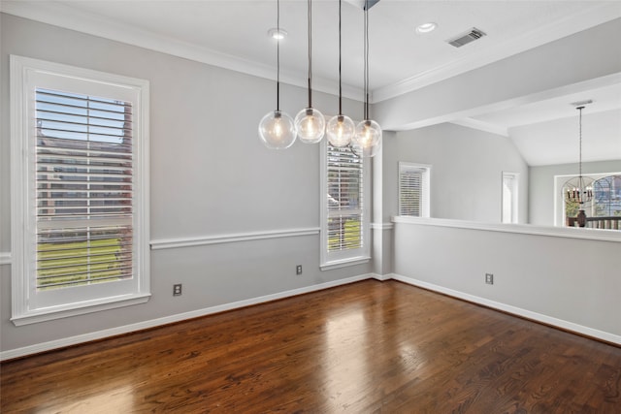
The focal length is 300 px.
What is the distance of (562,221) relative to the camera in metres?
7.39

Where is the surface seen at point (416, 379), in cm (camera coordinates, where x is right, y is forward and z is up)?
(78, 222, -126)

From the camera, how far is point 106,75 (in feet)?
9.14

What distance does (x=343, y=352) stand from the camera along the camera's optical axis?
2607 mm

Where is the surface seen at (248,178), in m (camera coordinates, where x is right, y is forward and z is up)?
(-0.74, 3.64, 0.34)

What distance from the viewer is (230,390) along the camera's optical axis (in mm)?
2119

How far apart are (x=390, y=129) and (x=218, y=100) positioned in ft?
8.37

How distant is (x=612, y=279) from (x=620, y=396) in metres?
1.21

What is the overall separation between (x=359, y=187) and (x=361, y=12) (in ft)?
8.34

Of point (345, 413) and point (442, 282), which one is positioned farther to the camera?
point (442, 282)

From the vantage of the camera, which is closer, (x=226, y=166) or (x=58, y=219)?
(x=58, y=219)

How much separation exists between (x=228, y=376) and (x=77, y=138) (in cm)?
239

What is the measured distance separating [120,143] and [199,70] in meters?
1.13

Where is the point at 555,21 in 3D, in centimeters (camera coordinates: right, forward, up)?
(218, 271, 165)

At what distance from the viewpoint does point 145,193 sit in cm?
299

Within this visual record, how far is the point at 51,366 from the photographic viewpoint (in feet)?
7.91

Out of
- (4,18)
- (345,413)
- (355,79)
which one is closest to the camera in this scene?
(345,413)

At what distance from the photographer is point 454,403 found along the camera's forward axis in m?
1.97

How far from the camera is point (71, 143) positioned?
2645 mm

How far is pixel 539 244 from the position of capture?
3.29 m

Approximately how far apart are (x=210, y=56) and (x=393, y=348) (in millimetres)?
3472

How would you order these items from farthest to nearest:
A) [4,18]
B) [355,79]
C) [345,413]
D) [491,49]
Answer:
[355,79] > [491,49] > [4,18] > [345,413]
